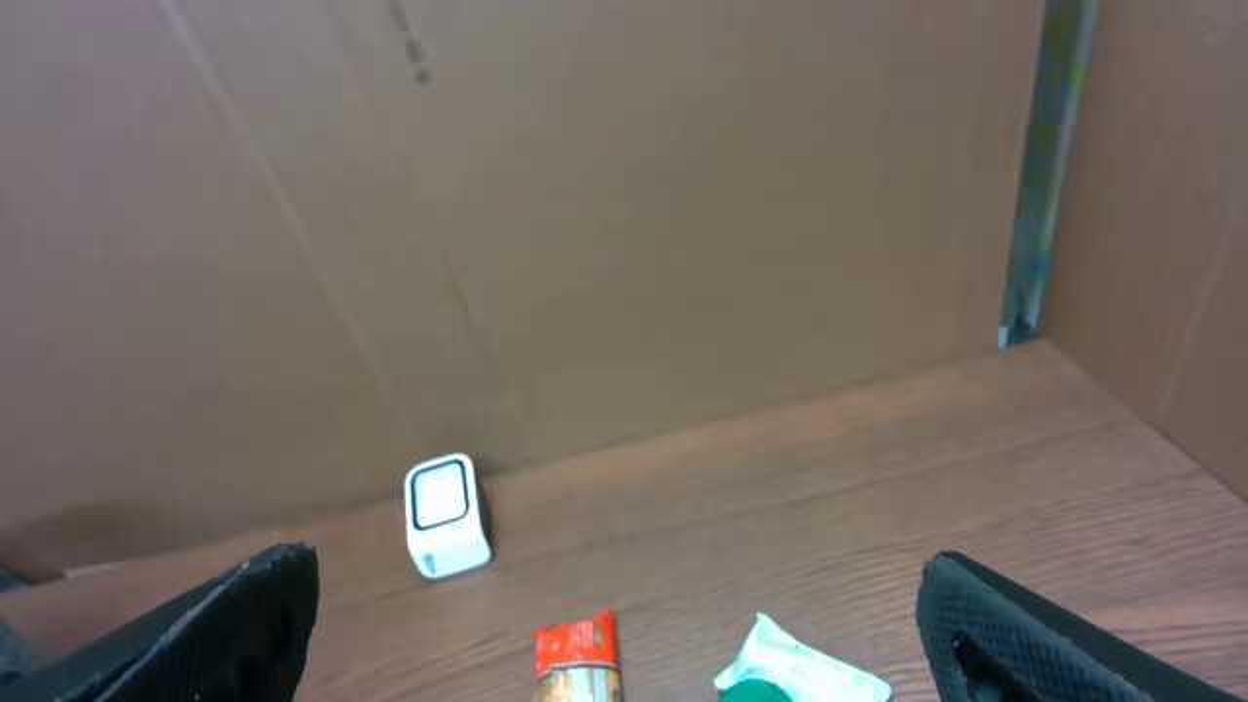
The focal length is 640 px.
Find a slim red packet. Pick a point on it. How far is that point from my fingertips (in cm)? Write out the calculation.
Where the fingertips would meet: pixel (616, 580), depth ~ 9.5 cm
Slim red packet: pixel (578, 646), depth ~ 61.3 cm
Forward = object depth - fingertip depth = 61.3 - 9.5 = 51.8 cm
Right of the fingertips ~ -3.9 cm
Down from the fingertips ~ 25.5 cm
Total distance = sqrt(forward**2 + right**2 + down**2) = sqrt(51.8**2 + (-3.9)**2 + 25.5**2) = 57.9 cm
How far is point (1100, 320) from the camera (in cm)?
74.3
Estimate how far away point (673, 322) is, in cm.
79.9
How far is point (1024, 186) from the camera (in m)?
0.744
